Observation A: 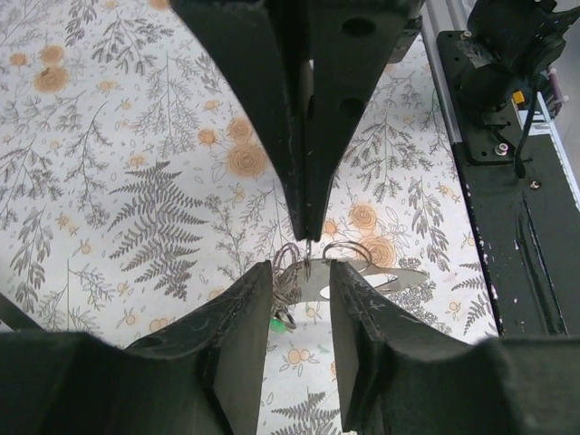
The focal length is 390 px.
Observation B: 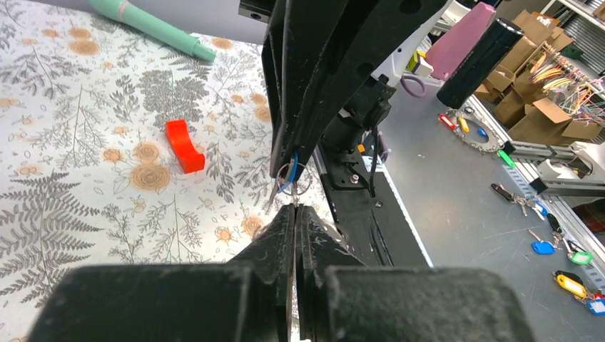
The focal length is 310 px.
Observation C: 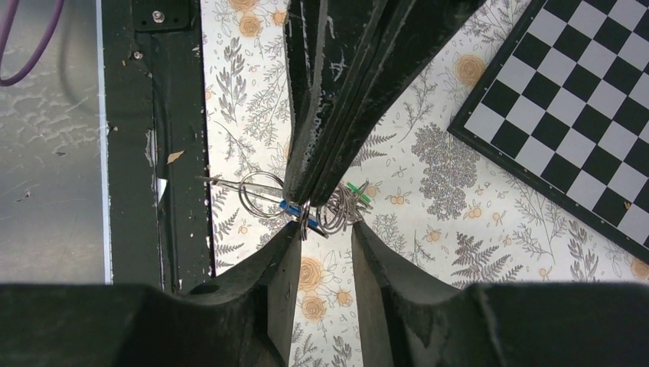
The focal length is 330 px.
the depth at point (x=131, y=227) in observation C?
15.7 inches

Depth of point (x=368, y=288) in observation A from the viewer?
4.3 inches

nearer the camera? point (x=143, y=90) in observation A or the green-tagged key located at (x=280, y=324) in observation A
The green-tagged key located at (x=280, y=324) in observation A

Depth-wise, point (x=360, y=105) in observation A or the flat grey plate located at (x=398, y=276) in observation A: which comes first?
Point (x=360, y=105) in observation A

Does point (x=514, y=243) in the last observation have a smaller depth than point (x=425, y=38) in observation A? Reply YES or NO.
YES

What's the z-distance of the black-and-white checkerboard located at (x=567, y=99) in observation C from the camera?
15.4 inches

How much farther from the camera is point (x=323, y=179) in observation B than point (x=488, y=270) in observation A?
3.4 inches

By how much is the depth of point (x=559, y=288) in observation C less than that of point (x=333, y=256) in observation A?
14.2 inches

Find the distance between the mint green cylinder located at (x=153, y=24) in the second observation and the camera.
21.2 inches

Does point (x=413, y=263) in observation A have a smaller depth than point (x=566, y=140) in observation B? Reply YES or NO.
YES

